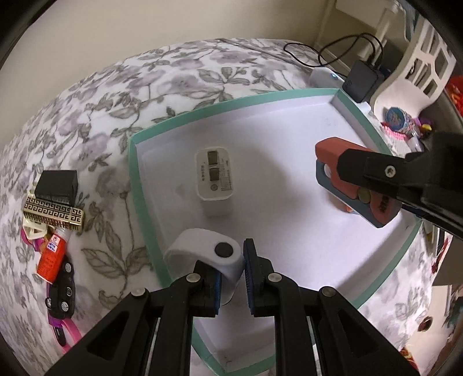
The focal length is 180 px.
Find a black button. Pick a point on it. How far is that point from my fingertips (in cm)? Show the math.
Where the fingertips would meet: at (230, 245), depth ≈ 13.1 cm
Black button: at (222, 250), depth ≈ 9.9 cm
Forward = object depth - fingertip depth = 9.9 - 13.1 = -3.2 cm
Right of the fingertips ≈ -0.4 cm
Down from the fingertips ≈ -0.6 cm
Straight-line distance = sqrt(forward^2 + right^2 + down^2) = sqrt((-3.2)^2 + (-0.4)^2 + (-0.6)^2) = 3.3 cm
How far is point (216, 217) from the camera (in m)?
0.151
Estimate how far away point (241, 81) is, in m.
0.219
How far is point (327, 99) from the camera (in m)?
0.202
